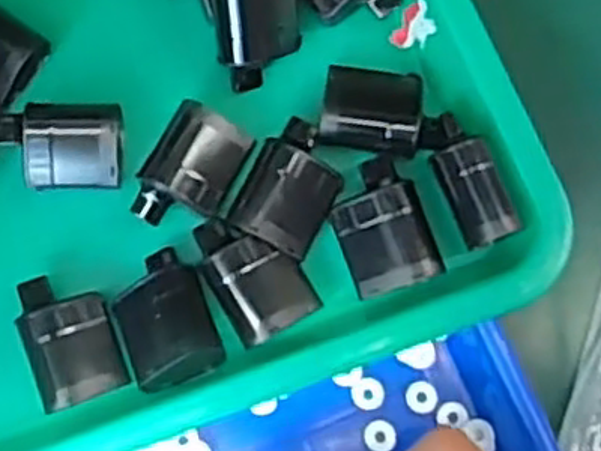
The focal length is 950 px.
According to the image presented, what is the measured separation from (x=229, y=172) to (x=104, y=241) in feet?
0.209

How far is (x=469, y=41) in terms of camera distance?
41.7 centimetres

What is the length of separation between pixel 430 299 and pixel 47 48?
20.4 cm

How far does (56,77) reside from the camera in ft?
1.398

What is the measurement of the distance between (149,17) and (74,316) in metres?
0.142

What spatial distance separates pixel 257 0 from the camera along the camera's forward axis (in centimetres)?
40.6

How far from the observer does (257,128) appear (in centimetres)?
41.7

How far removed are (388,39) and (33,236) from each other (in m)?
0.185

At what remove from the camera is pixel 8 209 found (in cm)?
41.6

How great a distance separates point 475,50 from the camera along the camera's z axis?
41.6 cm

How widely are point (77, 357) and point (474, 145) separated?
0.612 feet

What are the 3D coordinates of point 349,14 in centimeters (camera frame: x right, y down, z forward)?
(2.2, -9.7, 44.1)

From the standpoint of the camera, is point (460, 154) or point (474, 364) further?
point (474, 364)

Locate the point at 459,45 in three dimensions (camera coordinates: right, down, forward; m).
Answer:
(0.068, -0.077, 0.419)

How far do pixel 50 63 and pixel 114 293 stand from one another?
0.368ft

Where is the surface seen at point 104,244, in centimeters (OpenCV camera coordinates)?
(-8.7, 0.9, 41.8)

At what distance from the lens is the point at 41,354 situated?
389 mm

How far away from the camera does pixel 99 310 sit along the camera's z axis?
1.307 feet

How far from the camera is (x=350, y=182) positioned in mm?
420
